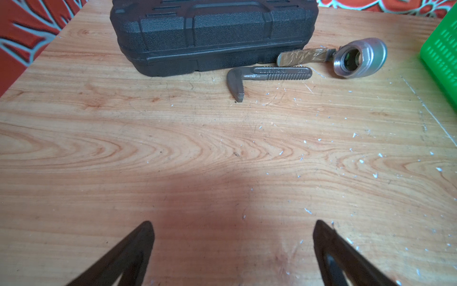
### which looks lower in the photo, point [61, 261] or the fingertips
point [61, 261]

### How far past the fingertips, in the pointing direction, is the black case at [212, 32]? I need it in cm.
15.2 cm

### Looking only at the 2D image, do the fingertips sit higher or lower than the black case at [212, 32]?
lower

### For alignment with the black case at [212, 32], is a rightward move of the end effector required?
no

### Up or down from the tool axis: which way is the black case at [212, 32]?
up

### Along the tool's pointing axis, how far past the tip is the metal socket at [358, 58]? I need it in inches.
6.9 in

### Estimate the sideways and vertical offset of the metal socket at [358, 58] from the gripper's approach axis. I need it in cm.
17.3 cm to the right, then 8.1 cm up

